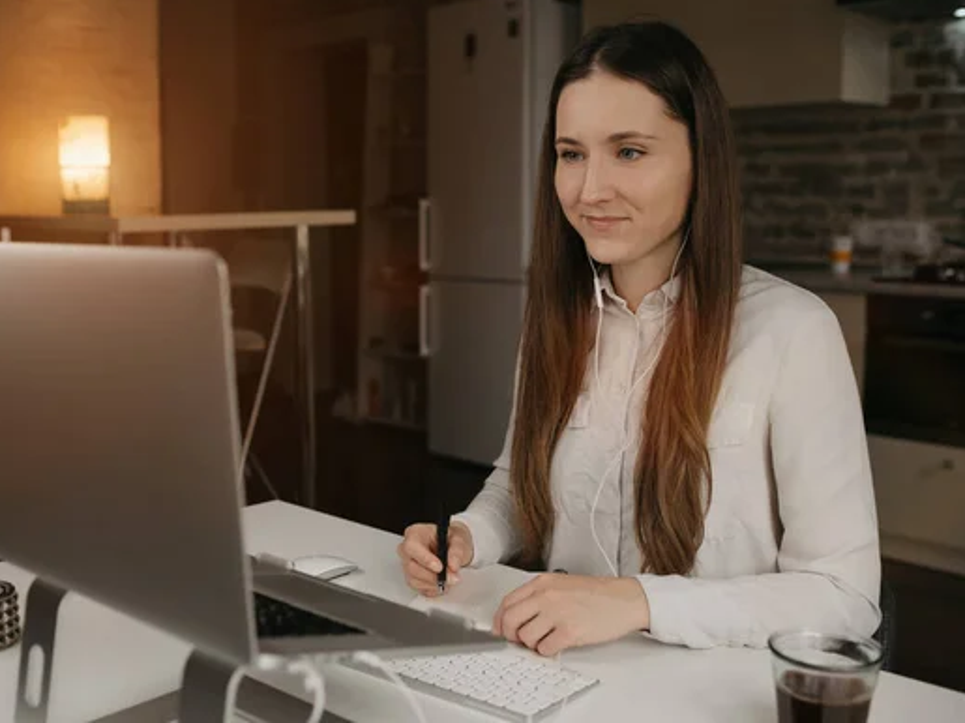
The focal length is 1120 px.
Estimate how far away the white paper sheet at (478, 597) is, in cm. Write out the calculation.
Opposite edges: (409, 604), (533, 575)
Physical size ≈ 14.8 cm
Size in the image = sqrt((533 - 409)^2 + (604 - 575)^2) = 127 px
Depth = focal length * physical size / size in the image = 1120 * 14.8 / 127 = 130.5 cm
